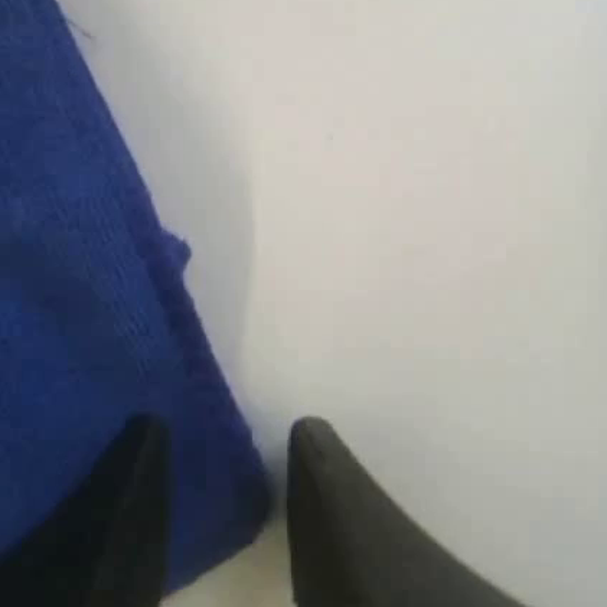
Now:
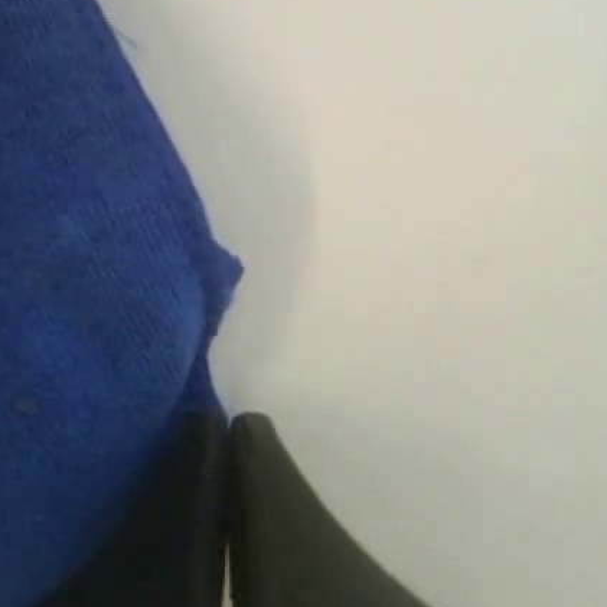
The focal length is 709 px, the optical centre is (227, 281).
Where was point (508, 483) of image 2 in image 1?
[424, 509]
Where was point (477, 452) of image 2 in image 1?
[399, 481]
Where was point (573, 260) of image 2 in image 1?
[478, 315]
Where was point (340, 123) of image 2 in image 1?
[284, 195]
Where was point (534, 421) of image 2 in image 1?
[446, 454]
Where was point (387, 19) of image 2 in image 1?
[323, 109]
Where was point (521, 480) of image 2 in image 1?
[436, 506]
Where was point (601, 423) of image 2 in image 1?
[503, 456]
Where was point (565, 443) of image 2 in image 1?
[473, 473]
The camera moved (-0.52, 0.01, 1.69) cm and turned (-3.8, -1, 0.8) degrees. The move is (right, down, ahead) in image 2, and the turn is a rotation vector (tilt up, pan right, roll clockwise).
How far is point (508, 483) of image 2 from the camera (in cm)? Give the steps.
In image 1: (424, 509)
Lens distortion: small
With the camera's turn undone = (424, 509) rotated by (3.8, 1, -0.8) degrees = (436, 456)
Parallax in x = 436 − 508 = -72 px
Pixels from centre = 436 − 227 = 209 px
Depth = (focal length × move right − pixels from centre × move ahead) / parallax = (709 × (-0.52) − 209 × 1.69) / (-72) = (-368.68 − 353.21) / (-72) = -721.89 / (-72) = 10.0 cm
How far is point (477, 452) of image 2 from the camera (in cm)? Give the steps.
In image 1: (399, 481)
Lens distortion: small
With the camera's turn undone = (399, 481) rotated by (3.8, 1, -0.8) degrees = (412, 429)
Parallax in x = 412 − 477 = -65 px
Pixels from centre = 412 − 227 = 185 px
Depth = (focal length × move right − pixels from centre × move ahead) / parallax = (709 × (-0.52) − 185 × 1.69) / (-65) = (-368.68 − 312.65) / (-65) = -681.33 / (-65) = 10.5 cm
